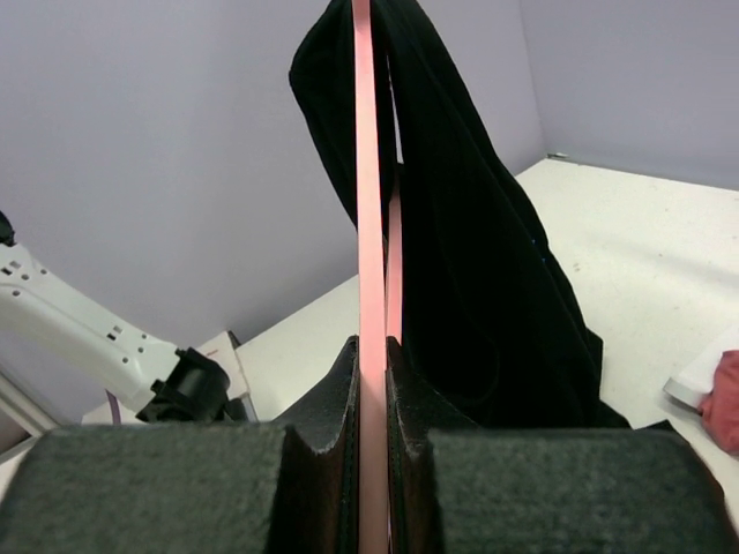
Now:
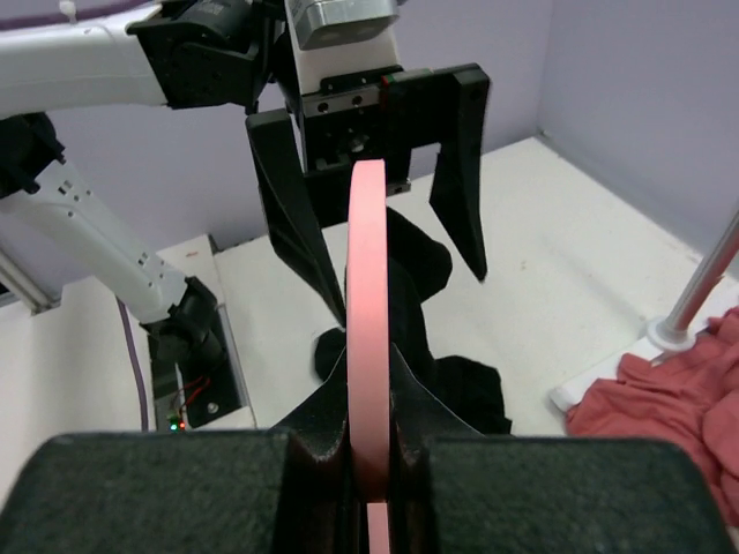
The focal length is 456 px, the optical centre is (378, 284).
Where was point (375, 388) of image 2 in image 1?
moved
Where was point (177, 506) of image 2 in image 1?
on the gripper
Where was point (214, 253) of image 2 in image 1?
[235, 347]
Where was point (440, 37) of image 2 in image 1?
hidden
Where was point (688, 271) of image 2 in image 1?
out of view
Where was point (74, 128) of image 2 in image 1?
[75, 238]
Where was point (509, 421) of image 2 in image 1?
hidden
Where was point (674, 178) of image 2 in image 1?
[718, 132]
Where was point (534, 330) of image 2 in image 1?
[615, 327]
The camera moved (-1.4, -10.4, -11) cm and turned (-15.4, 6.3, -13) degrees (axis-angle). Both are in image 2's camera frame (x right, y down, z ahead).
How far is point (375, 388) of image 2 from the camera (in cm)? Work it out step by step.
In image 1: it moved, so can't triangulate
Estimated depth ≈ 8.7 cm
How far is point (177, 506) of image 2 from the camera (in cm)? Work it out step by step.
In image 1: it moves with the camera, so can't triangulate
Estimated depth ≈ 3.1 cm
